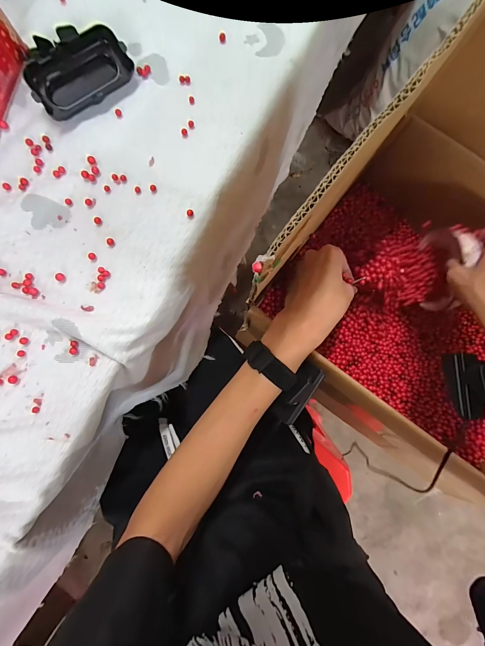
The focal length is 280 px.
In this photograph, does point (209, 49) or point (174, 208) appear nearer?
point (174, 208)

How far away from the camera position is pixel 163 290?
302 millimetres

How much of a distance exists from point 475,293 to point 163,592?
16.02 inches

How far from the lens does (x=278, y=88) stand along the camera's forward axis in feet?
1.12

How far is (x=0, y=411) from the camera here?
0.937ft

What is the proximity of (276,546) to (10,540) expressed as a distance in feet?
0.91

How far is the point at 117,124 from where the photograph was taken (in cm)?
32.5

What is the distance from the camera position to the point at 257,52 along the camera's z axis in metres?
0.34

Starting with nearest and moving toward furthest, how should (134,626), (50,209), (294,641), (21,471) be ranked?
(134,626) → (294,641) → (21,471) → (50,209)

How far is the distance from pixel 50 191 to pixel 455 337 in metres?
0.63

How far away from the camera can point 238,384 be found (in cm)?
29.3

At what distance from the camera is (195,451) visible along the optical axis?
0.890ft

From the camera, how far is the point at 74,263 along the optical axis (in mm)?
306

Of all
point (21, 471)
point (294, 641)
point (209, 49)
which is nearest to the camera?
point (294, 641)

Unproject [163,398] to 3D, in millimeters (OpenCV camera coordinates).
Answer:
(-142, 137, 512)

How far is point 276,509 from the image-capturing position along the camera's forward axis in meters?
0.36

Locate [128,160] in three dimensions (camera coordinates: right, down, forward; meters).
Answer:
(-0.127, -0.182, 0.317)

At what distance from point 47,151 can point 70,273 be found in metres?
0.15

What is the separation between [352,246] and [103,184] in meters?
0.35

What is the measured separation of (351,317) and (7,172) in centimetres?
47.5

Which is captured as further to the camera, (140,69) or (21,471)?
(140,69)

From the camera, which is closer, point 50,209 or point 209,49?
point 50,209

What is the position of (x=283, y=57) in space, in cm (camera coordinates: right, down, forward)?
(4.9, -32.0, 34.1)
